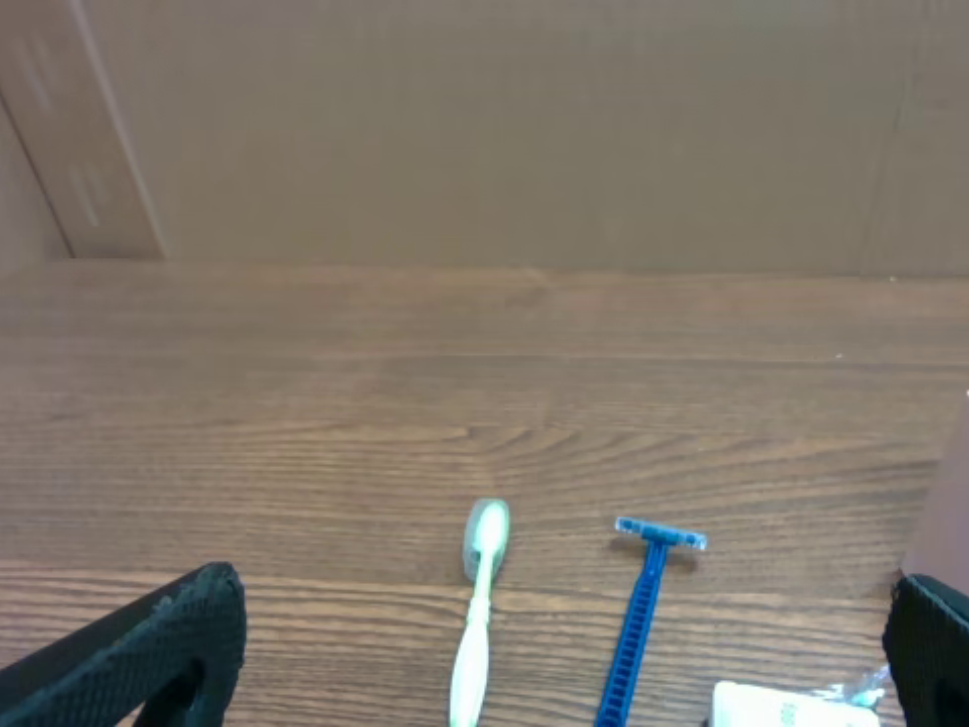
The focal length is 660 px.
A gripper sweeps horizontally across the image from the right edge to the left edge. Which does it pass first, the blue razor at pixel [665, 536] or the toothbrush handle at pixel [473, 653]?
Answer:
The blue razor.
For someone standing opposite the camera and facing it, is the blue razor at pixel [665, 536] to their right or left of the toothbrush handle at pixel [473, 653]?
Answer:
Left.
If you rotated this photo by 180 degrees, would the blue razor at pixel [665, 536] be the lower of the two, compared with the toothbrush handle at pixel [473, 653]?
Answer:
Yes.
